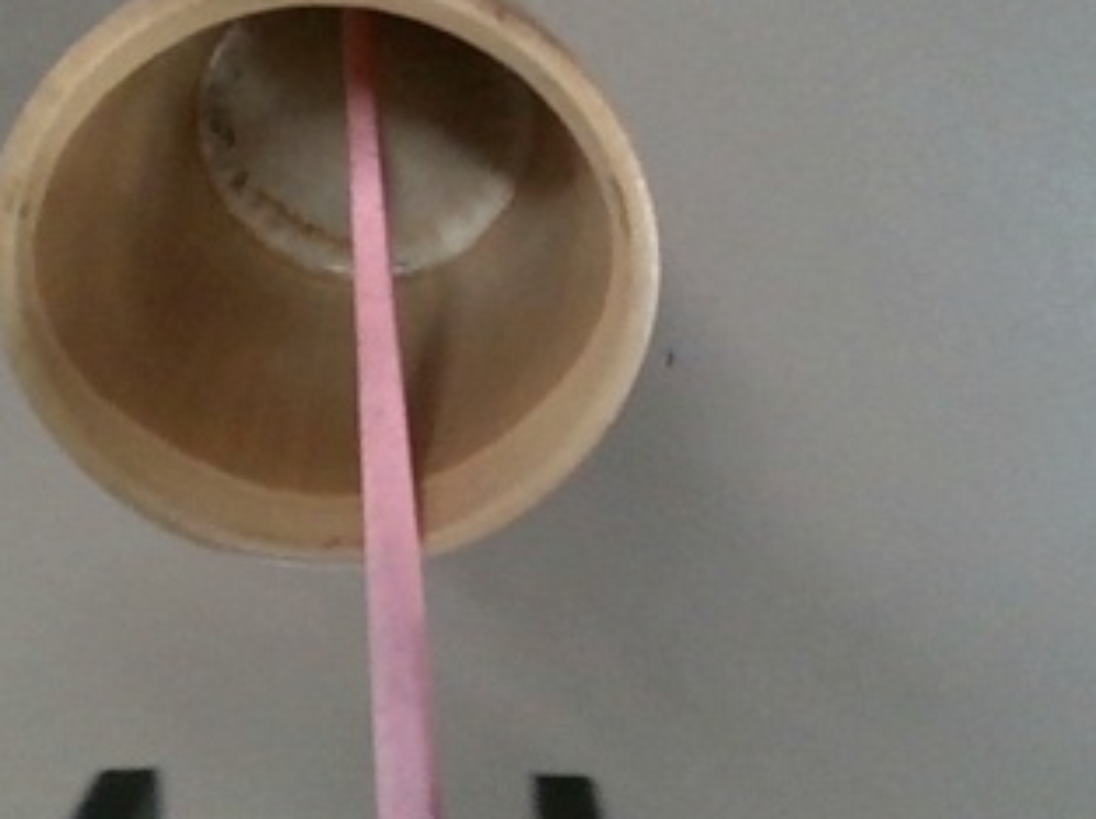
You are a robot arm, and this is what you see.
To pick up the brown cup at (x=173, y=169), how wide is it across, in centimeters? A gripper closing on the brown cup at (x=173, y=169) needs an opening of about 8.0 cm.
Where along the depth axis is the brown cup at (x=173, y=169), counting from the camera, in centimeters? In this image, the depth of the brown cup at (x=173, y=169) is roughly 24.7 cm.
